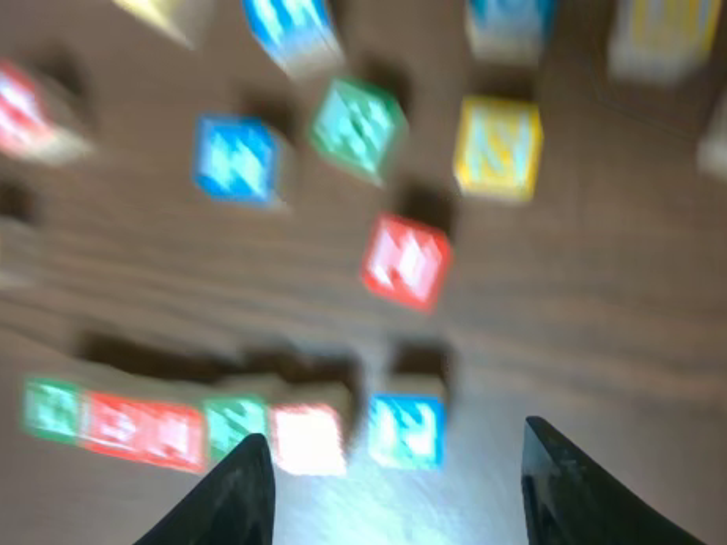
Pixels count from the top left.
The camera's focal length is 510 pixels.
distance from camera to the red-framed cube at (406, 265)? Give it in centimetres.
It's about 21.2 centimetres away.
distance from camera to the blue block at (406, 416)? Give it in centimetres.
It's about 21.8 centimetres away.
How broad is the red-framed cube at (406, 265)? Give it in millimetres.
33 millimetres
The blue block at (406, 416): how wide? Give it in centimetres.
Maybe 3.1 centimetres.
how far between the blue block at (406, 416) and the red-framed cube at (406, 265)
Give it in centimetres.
The distance is about 6.4 centimetres.
